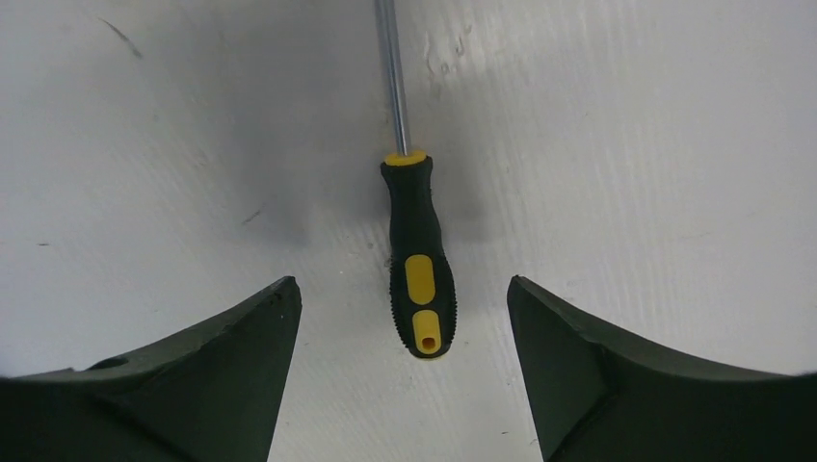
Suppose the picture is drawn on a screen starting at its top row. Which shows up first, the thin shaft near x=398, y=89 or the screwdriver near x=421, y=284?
the thin shaft
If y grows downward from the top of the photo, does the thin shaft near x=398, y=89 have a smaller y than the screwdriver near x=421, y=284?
yes
